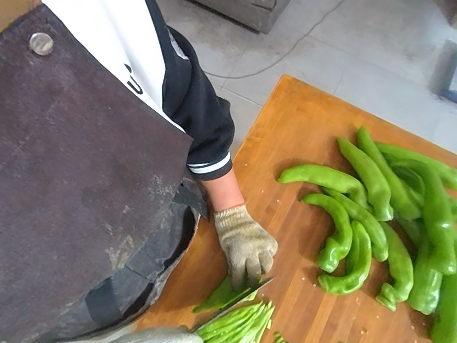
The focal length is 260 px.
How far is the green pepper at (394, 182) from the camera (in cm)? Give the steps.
Edges: (357, 131), (413, 219)
Actual span ≈ 21.6 cm
Apparent span = √((413 - 357)² + (219 - 131)²) = 104 px
Distance from the camera = focal length × actual span / apparent span = 260 × 21.6 / 104 = 54.0 cm
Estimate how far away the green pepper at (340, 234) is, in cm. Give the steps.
Edges: (312, 193), (331, 273)
Actual span ≈ 15.9 cm
Apparent span = √((331 - 312)² + (273 - 193)²) = 82 px
Distance from the camera = focal length × actual span / apparent span = 260 × 15.9 / 82 = 50.4 cm
